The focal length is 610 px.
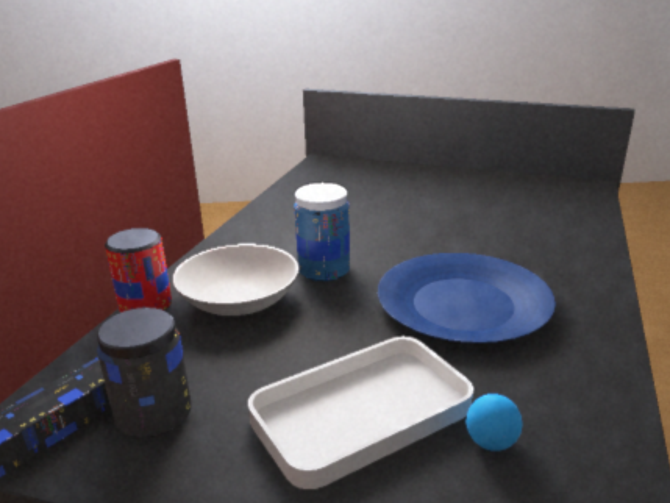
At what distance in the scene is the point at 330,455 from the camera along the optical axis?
0.624 metres

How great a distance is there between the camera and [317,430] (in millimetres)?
657

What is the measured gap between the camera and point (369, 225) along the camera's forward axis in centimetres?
114.8

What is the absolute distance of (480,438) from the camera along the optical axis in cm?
60.5

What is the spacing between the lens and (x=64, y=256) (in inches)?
50.55

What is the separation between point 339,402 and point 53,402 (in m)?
0.307

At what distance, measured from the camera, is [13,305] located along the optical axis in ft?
3.848

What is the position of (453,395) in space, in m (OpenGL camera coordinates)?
(0.139, -0.168, -0.700)

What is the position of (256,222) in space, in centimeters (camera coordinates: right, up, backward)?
(-14.7, 5.5, -117.3)

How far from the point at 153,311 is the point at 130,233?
0.243 m

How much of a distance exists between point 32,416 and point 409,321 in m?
0.458

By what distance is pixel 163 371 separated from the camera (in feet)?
2.069

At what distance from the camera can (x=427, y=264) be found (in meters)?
0.966

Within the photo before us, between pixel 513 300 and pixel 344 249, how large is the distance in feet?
0.872

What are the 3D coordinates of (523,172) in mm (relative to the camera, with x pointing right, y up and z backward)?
(438, 182, -1393)

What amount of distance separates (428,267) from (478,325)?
16.1 cm

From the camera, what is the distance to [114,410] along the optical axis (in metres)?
0.651
